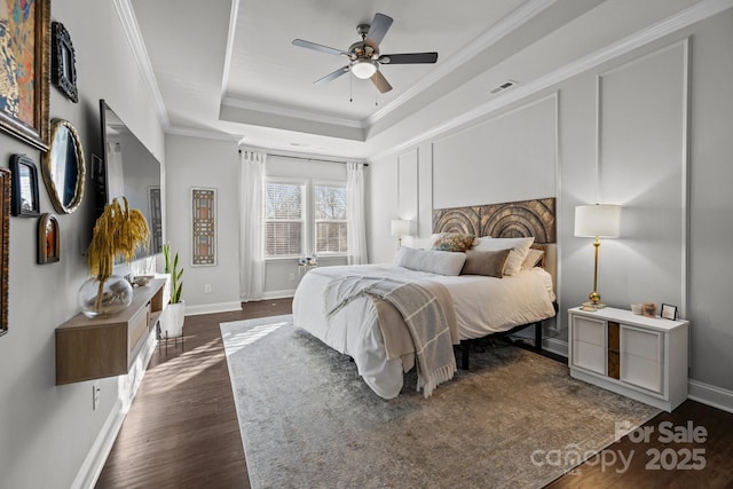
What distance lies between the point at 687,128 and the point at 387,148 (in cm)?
417

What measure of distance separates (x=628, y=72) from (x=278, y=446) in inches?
157

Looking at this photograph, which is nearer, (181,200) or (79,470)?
(79,470)

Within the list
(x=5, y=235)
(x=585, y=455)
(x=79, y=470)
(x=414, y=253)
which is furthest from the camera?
(x=414, y=253)

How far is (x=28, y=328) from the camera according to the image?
1.16m

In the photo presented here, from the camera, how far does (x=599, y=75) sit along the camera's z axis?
307cm

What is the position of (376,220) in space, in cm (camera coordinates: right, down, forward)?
(20, -49, 681)

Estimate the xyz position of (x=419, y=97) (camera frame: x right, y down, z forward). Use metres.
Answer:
(0.68, -1.88, 4.24)

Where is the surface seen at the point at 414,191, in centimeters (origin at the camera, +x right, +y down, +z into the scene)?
(82, -90, 568)

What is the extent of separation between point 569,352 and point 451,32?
10.1ft

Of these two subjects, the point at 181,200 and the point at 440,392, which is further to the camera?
the point at 181,200

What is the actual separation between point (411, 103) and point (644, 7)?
2.46m

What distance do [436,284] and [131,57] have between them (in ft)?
10.3

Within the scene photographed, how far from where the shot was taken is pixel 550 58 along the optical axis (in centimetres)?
307

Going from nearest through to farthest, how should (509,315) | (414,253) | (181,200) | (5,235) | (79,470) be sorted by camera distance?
(5,235)
(79,470)
(509,315)
(414,253)
(181,200)

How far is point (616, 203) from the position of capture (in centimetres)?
297

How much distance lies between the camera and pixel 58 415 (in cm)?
138

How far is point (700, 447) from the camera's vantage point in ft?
6.37

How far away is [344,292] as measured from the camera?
297cm

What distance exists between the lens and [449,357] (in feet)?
8.61

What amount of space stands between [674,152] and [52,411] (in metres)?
4.15

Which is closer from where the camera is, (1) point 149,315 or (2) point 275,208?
(1) point 149,315

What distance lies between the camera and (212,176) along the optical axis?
5.21 m
